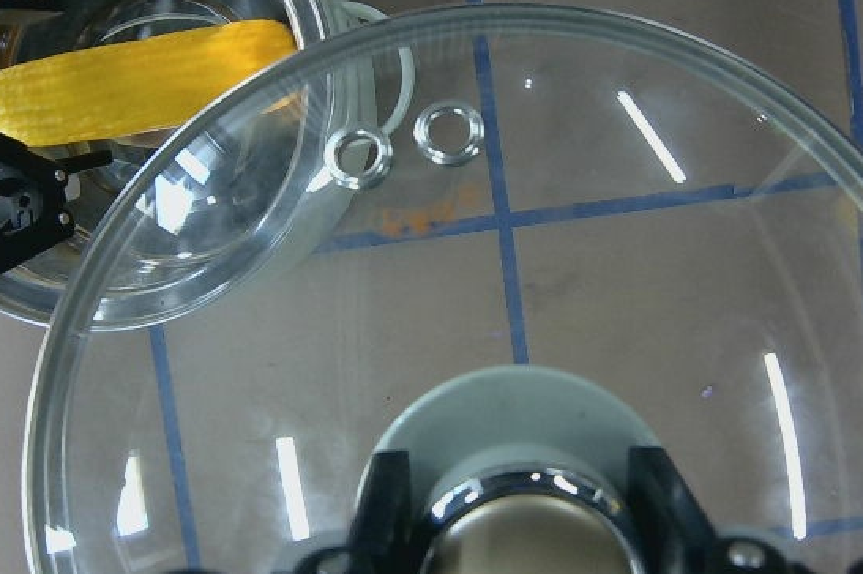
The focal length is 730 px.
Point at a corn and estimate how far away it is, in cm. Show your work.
Position in the image: (138, 85)
Edge pixels: (131, 42), (148, 130)
Size in pixels = √((148 - 131)² + (130 - 42)²) = 90 px
Real size ≈ 4.8 cm
Depth = focal length · real size / size in pixels = 730 · 4.8 / 90 = 38.9 cm
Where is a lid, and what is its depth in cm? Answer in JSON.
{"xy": [657, 231], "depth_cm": 46.7}
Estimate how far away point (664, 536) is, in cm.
12.6
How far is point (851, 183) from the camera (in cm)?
18.9
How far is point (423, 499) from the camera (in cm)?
14.1
